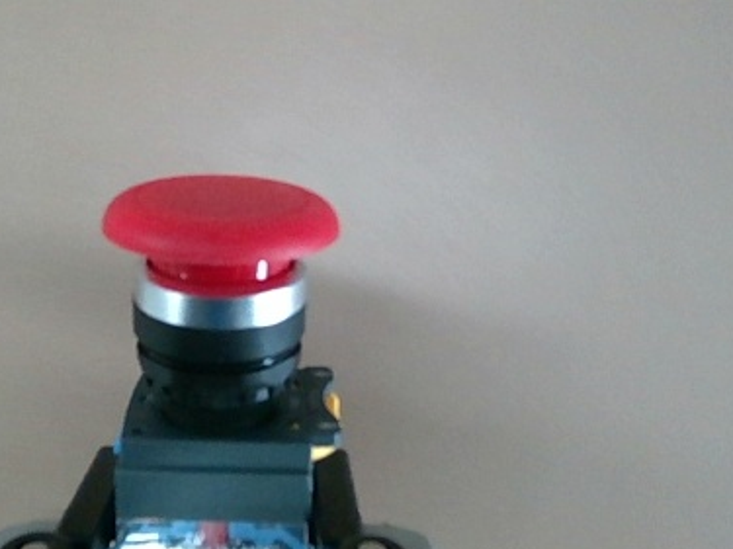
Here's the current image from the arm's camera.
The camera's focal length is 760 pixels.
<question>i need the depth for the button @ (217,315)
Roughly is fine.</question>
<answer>12cm</answer>
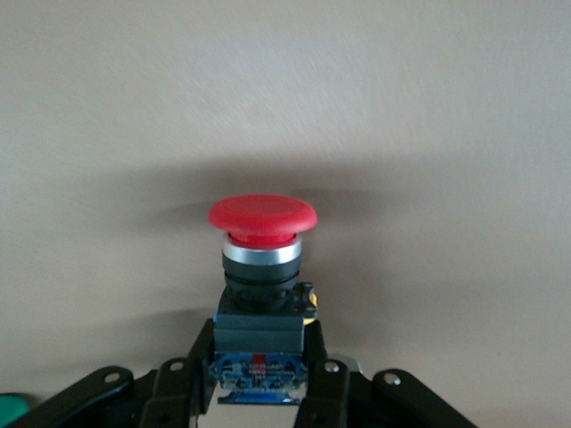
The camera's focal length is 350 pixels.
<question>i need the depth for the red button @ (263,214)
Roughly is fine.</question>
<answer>12cm</answer>
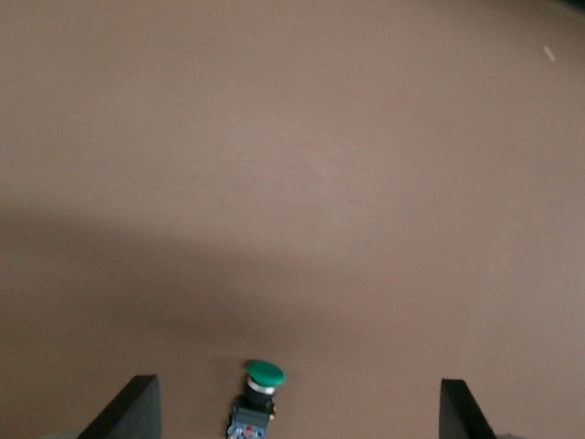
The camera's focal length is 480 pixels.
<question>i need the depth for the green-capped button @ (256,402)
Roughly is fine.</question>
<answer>46cm</answer>
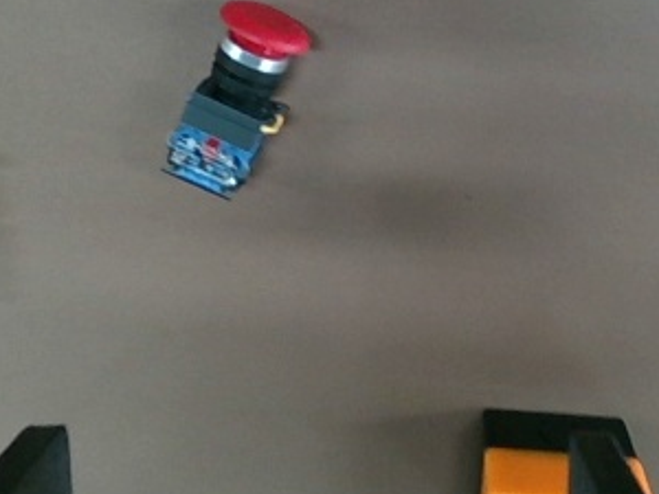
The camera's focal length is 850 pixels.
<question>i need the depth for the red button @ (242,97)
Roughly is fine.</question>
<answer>35cm</answer>
